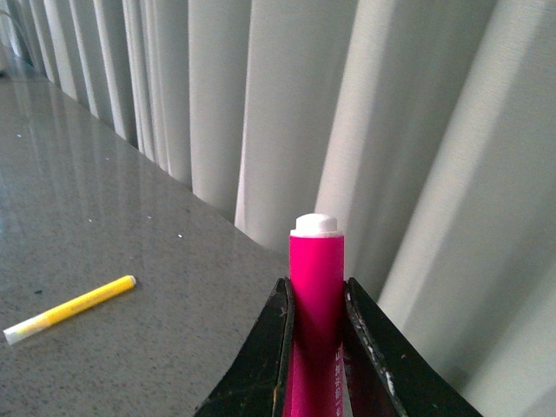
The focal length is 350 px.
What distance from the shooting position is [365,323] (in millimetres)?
77

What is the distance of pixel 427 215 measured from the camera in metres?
0.31

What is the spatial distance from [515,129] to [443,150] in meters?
0.06

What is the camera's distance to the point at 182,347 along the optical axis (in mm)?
368

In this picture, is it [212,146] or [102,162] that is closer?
[212,146]

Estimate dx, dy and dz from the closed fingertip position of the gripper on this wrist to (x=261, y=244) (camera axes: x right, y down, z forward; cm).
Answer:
(-3.5, 2.7, 44.1)

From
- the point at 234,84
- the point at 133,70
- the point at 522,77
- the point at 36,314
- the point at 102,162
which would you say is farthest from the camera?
the point at 102,162

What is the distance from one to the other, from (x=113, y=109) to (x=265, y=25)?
600 millimetres

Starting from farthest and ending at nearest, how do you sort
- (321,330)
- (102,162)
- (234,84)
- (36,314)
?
1. (102,162)
2. (234,84)
3. (36,314)
4. (321,330)

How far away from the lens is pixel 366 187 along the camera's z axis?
0.37 meters

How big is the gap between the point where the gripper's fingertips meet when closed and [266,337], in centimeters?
2.9

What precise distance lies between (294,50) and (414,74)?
0.13 m

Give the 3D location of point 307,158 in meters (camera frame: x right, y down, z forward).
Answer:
(0.038, -0.069, 0.443)

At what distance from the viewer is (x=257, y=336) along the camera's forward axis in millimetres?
74

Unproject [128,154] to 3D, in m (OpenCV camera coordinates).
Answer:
(-0.341, -0.133, 0.782)

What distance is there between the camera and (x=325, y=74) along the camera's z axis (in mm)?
384

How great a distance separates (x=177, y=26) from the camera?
1.742 ft

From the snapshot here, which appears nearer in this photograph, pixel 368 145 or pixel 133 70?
pixel 368 145

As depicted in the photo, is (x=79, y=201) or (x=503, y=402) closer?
(x=503, y=402)

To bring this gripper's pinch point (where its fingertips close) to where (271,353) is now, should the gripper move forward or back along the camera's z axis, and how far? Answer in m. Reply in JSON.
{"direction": "back", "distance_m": 0.032}

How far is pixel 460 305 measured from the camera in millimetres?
352

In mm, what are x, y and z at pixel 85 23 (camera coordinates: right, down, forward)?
(-467, -460, 829)

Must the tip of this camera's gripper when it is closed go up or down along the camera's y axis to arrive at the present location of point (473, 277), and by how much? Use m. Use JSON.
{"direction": "down", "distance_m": 0.040}

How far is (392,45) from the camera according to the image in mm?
295

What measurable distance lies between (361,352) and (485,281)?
12.63 inches

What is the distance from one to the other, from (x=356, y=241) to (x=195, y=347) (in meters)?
0.22

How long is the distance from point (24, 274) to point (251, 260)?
290 mm
